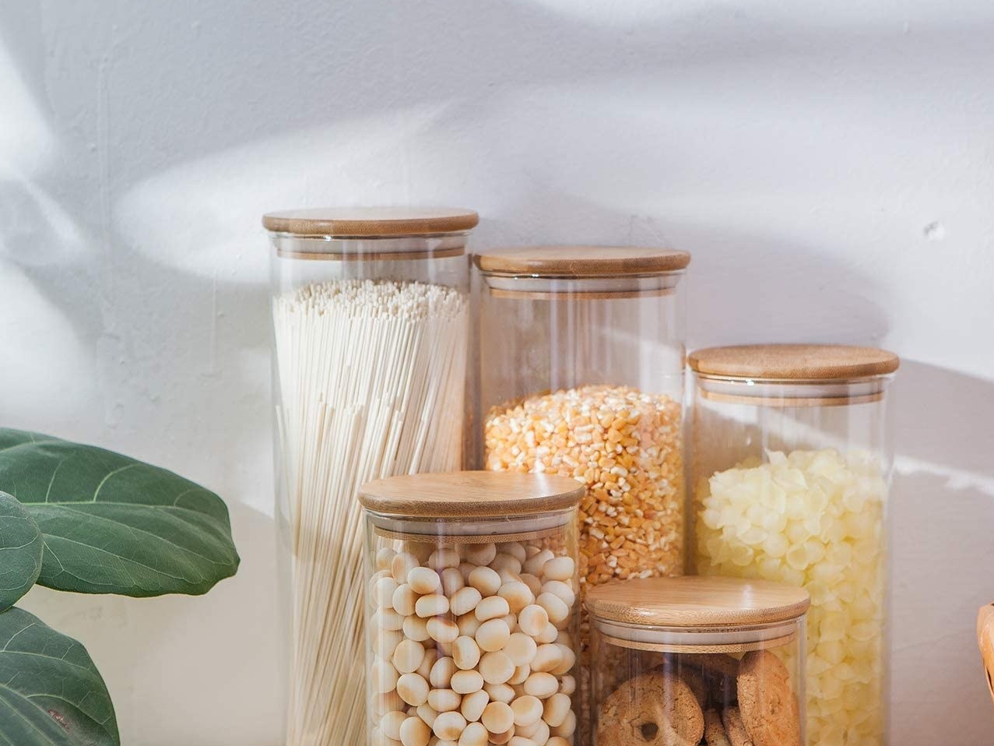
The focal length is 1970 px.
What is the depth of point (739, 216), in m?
0.96
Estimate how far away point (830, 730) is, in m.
0.92
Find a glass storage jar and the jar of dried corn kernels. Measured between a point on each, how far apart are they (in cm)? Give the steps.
Glass storage jar: pixel (352, 433), depth ≈ 90.5 cm
Jar of dried corn kernels: pixel (590, 393), depth ≈ 91.4 cm
Offset in the image plane ≈ 11.0 cm
Depth offset = 91.4 - 90.5 = 0.9 cm
Straight-line distance = √(offset in the image plane² + depth offset²) = √(11.0² + 0.9²) = 11.0 cm
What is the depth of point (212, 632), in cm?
98.5
